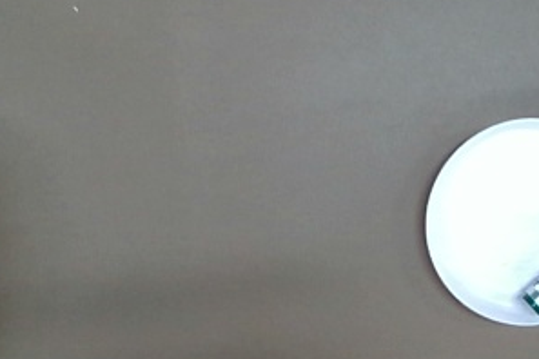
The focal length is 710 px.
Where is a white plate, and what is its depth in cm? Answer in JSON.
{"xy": [532, 187], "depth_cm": 63.1}
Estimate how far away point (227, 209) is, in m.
0.638
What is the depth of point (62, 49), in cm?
62.2
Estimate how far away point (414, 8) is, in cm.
61.7
